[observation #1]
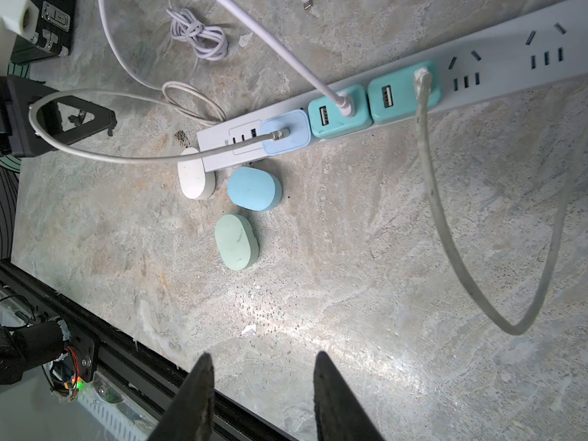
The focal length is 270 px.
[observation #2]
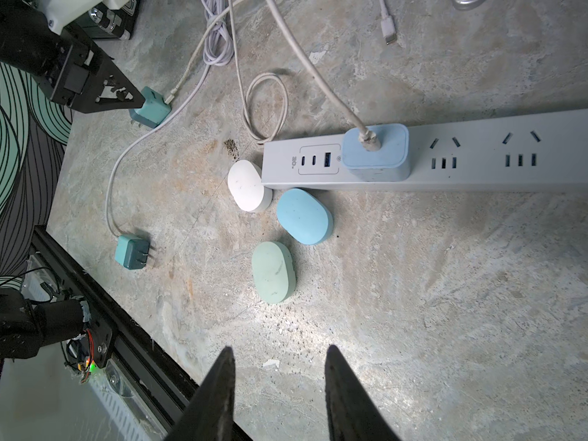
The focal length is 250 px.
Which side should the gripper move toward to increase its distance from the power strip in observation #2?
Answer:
left
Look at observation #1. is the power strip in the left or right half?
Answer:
right
